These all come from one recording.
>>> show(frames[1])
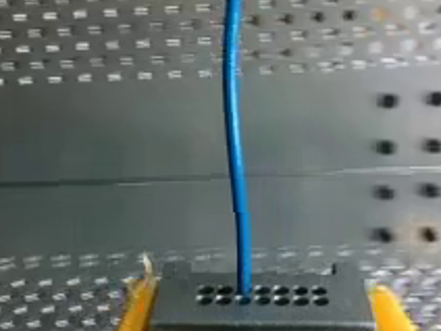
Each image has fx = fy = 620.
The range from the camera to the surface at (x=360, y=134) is 41.1 cm.
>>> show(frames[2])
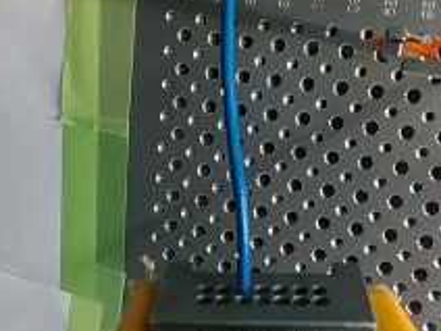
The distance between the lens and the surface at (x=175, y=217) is 40.9 cm.
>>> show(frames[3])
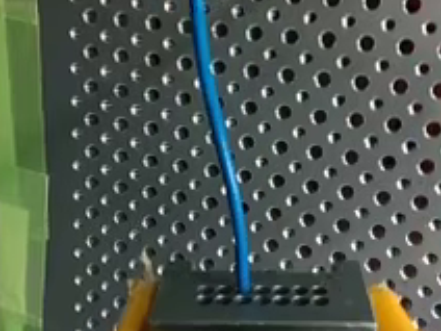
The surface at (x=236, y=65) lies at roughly 35.2 cm from the camera.
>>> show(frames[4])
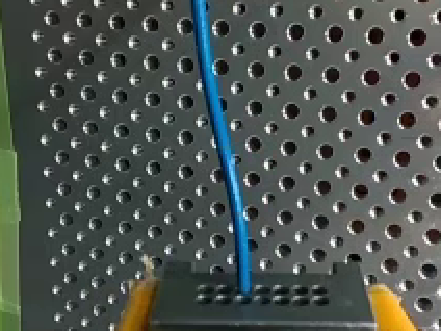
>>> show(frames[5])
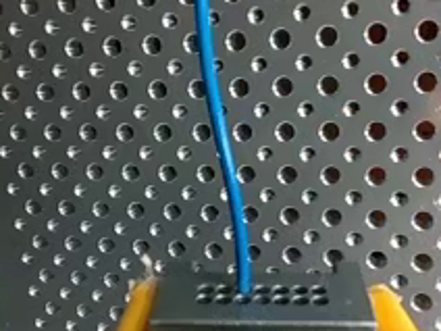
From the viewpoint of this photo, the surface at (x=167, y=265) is 32.4 cm away.
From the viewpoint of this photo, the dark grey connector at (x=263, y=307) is 10.7 cm away.
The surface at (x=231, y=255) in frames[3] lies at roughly 38.1 cm from the camera.
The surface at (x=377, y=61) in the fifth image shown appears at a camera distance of 26.1 cm.
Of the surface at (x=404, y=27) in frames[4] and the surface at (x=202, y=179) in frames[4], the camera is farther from the surface at (x=202, y=179) in frames[4].
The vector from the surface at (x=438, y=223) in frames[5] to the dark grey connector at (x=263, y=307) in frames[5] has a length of 18.5 cm.
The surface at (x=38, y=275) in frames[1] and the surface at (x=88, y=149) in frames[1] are 10.0 cm apart.
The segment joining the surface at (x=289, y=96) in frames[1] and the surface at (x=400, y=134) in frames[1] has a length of 7.7 cm.
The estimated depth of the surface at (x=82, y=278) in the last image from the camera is 34.7 cm.
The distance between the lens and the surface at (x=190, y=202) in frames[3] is 38.1 cm.
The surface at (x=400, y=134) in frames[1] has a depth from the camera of 40.8 cm.
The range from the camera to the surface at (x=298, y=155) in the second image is 37.6 cm.
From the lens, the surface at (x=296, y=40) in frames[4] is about 32.7 cm away.
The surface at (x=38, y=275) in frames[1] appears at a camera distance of 45.0 cm.
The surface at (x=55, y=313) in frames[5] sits 35.7 cm from the camera.
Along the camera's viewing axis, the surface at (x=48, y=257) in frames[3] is 42.9 cm out.
